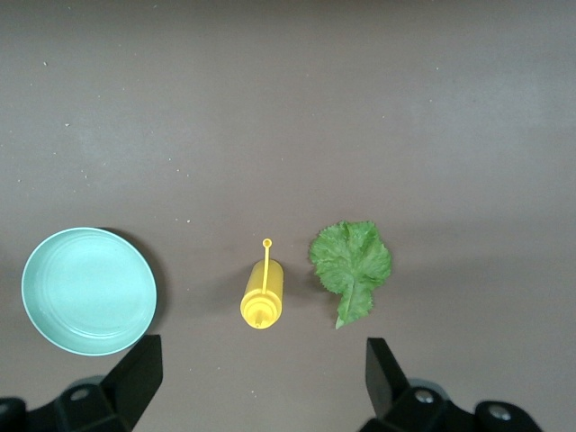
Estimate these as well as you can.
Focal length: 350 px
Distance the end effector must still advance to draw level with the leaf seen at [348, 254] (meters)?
Still 0.360 m.
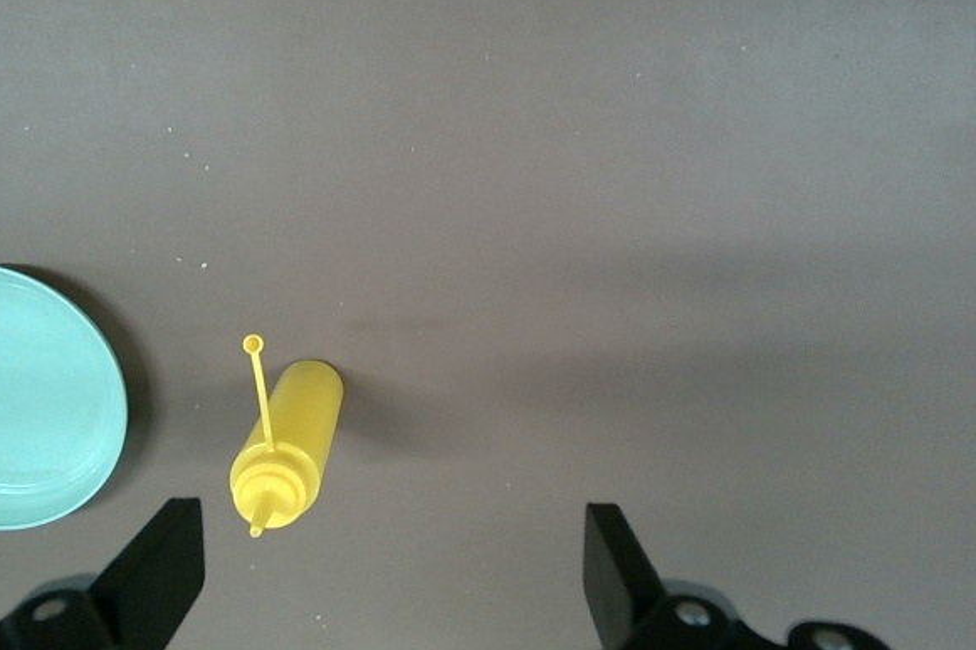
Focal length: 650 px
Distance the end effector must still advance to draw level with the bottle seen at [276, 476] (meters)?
Still 0.164 m.
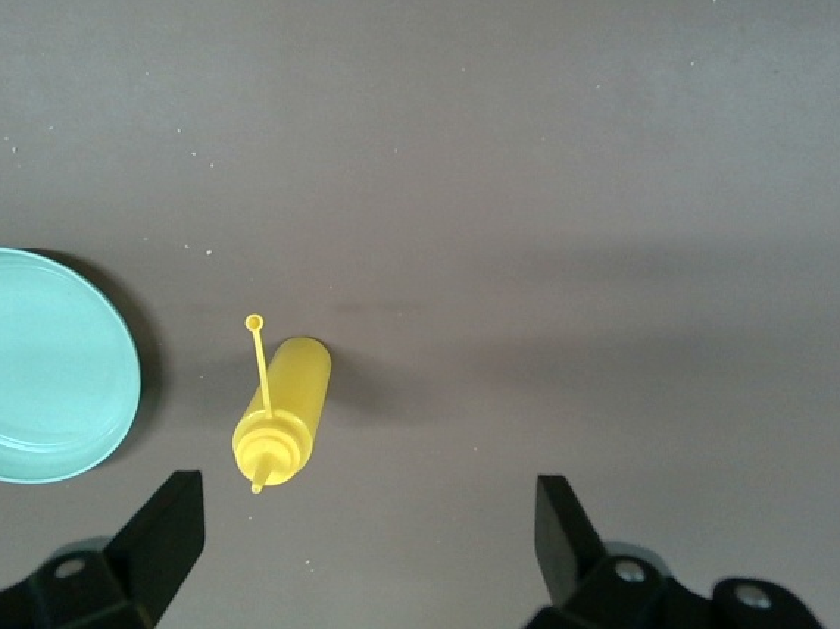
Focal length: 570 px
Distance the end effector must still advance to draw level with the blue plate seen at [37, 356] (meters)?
Still 0.302 m.
